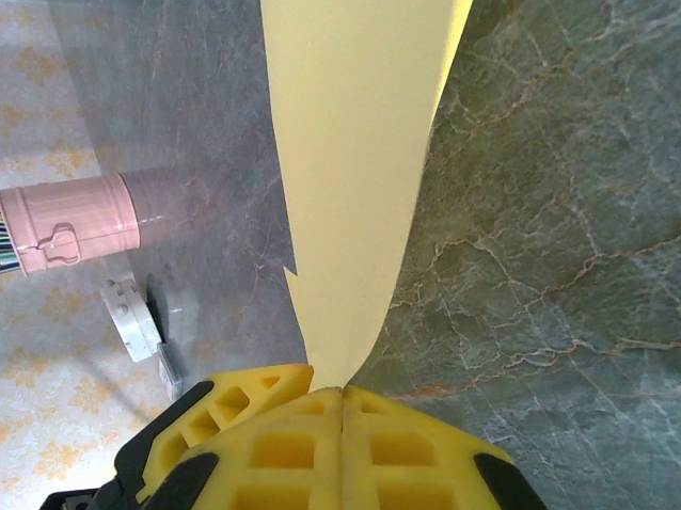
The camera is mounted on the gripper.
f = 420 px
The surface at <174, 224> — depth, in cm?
35.3

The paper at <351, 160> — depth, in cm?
14.4

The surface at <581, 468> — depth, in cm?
10.6

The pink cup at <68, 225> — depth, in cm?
43.2

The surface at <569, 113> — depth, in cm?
8.6

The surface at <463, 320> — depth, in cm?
12.4

